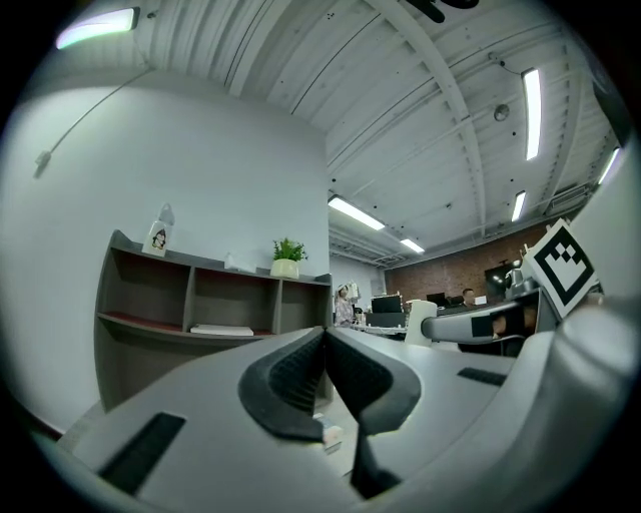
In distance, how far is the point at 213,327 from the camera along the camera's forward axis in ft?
1.40

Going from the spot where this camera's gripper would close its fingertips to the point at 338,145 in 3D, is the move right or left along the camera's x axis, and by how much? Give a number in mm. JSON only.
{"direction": "right", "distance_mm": 194}

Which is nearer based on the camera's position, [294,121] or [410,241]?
[294,121]

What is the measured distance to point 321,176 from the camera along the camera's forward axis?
1087 mm

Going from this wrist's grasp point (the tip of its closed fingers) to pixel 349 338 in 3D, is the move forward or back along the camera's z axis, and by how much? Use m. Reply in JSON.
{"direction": "back", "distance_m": 0.027}

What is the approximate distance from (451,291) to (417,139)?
4177mm

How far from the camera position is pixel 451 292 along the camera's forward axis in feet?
11.51

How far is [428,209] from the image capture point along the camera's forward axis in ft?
8.33

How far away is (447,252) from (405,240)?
2053 mm

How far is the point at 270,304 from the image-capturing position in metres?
0.57

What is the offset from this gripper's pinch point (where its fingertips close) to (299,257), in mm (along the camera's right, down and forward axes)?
(-95, -47, 525)

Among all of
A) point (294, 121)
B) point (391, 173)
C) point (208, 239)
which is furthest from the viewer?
point (391, 173)

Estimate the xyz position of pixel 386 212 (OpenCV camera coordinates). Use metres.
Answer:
(1.265, -0.822, 2.729)

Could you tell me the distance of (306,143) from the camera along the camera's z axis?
1118 millimetres

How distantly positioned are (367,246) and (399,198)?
1715 mm

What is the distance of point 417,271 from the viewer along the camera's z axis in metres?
4.43

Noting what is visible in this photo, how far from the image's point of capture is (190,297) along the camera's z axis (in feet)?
1.22

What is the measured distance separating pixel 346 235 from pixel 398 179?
1.63m

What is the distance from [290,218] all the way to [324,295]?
443mm

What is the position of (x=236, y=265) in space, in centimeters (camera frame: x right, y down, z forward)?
(-29.1, 3.3, 48.7)

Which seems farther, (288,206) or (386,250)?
(386,250)

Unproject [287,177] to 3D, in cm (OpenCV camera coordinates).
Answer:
(-20.5, -49.0, 88.2)

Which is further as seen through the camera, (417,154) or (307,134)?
(417,154)

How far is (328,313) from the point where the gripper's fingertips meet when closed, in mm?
593

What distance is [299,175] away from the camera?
3.122ft

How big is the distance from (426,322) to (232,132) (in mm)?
1223

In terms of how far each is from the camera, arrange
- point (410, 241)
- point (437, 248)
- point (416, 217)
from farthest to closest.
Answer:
1. point (437, 248)
2. point (410, 241)
3. point (416, 217)
